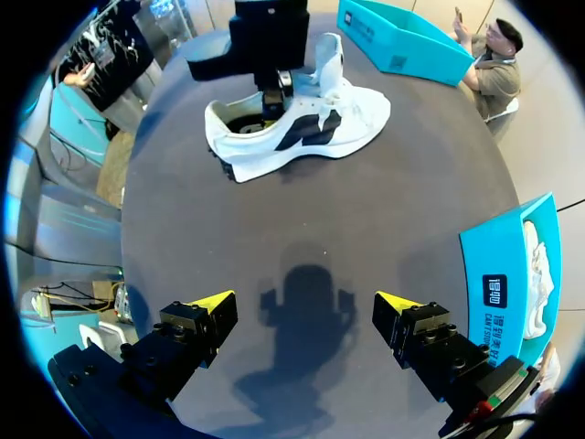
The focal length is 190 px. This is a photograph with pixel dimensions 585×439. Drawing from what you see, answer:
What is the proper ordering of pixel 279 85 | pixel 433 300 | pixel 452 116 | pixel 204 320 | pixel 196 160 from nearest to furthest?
pixel 204 320, pixel 279 85, pixel 433 300, pixel 196 160, pixel 452 116

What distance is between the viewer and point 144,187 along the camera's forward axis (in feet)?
0.926

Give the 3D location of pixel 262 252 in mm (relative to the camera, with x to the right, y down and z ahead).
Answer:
(-59, 39, 260)

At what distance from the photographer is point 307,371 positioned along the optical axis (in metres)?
0.226

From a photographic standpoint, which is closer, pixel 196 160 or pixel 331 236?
pixel 331 236

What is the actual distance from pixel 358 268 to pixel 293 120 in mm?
210

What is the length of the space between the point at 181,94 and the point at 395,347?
1.951ft

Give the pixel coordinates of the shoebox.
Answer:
[498,266]

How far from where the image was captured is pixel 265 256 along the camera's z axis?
25.9 centimetres

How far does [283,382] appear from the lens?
0.726 feet

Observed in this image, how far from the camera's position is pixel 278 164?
0.872 feet

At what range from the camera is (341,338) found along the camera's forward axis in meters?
0.236

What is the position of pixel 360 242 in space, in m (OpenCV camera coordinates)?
(0.077, 0.025, 0.262)

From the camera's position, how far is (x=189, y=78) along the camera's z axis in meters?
0.345

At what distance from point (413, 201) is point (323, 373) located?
0.992 ft

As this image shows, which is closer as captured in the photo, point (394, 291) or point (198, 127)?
point (394, 291)

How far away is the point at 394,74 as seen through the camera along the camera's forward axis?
335 mm

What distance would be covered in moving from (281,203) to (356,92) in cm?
21.0
